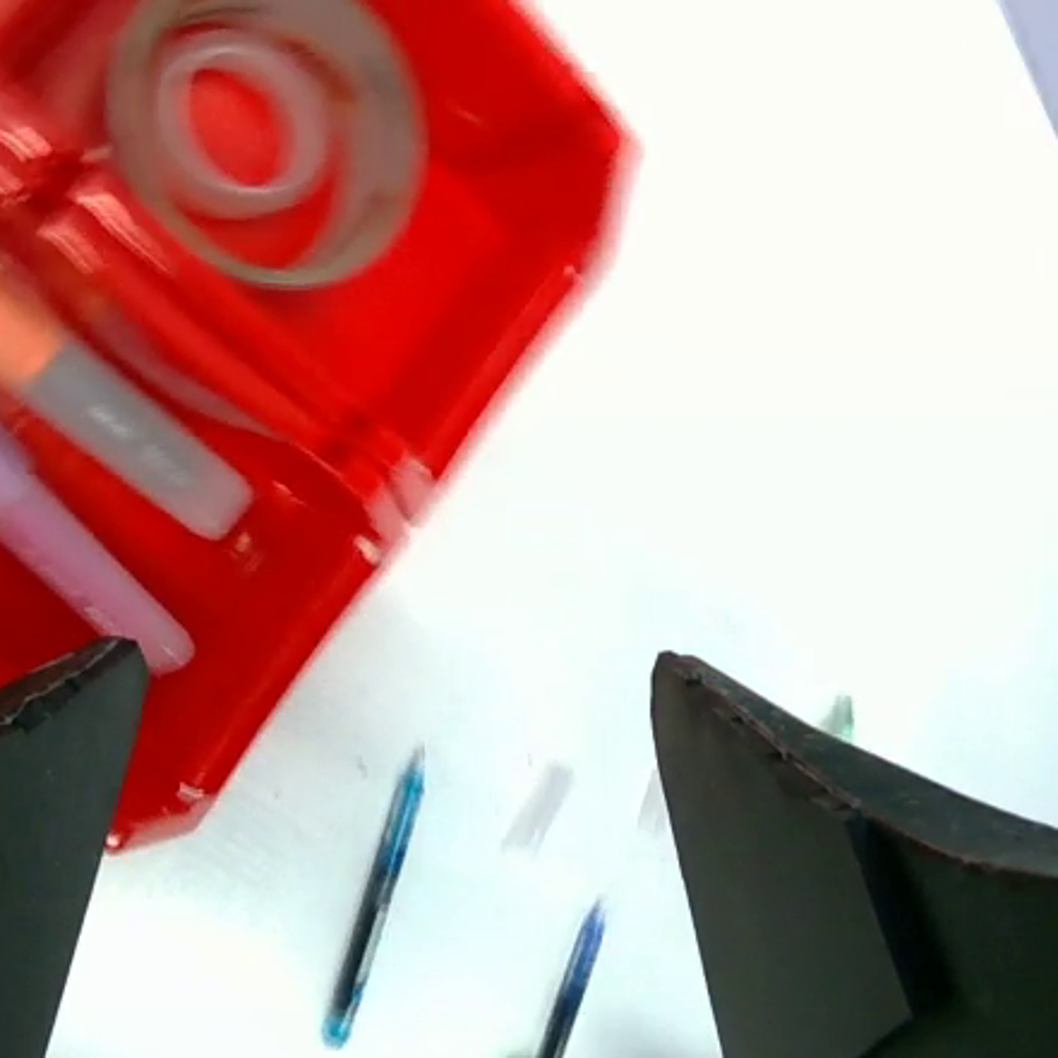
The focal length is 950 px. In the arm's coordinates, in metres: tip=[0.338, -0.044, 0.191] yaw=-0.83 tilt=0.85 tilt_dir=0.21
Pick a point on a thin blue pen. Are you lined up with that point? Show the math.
Thin blue pen: pixel (586, 948)
Where the gripper would land if it went straight down: (139, 524)
Error right in the image ≈ 0.189 m
Error up in the image ≈ -0.210 m
Image right, in the arm's axes = (cos(yaw), sin(yaw)) = (cos(-0.83), sin(-0.83)) = (0.675, -0.738)
Image up, in the arm's axes = (-sin(yaw), cos(yaw)) = (0.738, 0.675)
Move = error right × image right + error up × image up = 0.189 × (0.675, -0.738) + (-0.210) × (0.738, 0.675) = (-0.027, -0.281) m
Target = tip + move = (0.338, -0.044) + (-0.027, -0.281) = (0.311, -0.325) m
Length of the move = √((-0.027)² + (-0.281)²) = 0.282 m
Lined up (within 0.02 m)? 0.282 ≥ 0.02, so no
